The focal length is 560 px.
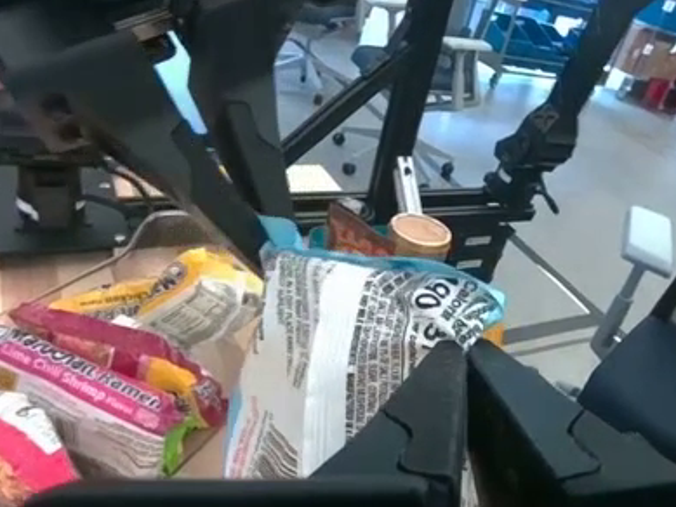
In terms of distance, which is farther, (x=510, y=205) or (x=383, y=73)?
(x=510, y=205)

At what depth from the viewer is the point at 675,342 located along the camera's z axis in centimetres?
113.0

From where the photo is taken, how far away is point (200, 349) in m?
0.392

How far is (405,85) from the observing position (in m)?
0.627

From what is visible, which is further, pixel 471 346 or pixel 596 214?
pixel 596 214

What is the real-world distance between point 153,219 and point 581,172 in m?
3.283

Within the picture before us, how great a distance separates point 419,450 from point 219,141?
0.125m

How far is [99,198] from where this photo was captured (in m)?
0.615

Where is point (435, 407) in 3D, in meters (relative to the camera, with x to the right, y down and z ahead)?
(0.013, 0.020, 0.073)

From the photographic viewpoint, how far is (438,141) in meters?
3.155

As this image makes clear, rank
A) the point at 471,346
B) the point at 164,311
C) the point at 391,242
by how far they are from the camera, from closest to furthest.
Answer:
1. the point at 471,346
2. the point at 164,311
3. the point at 391,242

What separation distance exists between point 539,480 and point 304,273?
0.284ft

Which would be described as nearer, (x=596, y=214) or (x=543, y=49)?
(x=596, y=214)

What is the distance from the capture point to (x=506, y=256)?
2.449 m

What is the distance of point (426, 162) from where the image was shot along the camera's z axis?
2.862 meters

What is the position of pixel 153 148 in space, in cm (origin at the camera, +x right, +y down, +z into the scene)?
(-4.6, -2.6, 15.0)

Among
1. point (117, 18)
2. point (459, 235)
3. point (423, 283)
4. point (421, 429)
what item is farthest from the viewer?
point (459, 235)

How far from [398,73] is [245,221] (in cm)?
50.0

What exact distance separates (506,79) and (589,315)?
2.295 m

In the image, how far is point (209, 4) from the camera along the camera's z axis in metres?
0.144

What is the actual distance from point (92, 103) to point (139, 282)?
0.262 m

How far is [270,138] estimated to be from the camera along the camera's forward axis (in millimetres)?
161

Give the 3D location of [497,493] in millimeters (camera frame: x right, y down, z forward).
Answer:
(23, 34, 76)
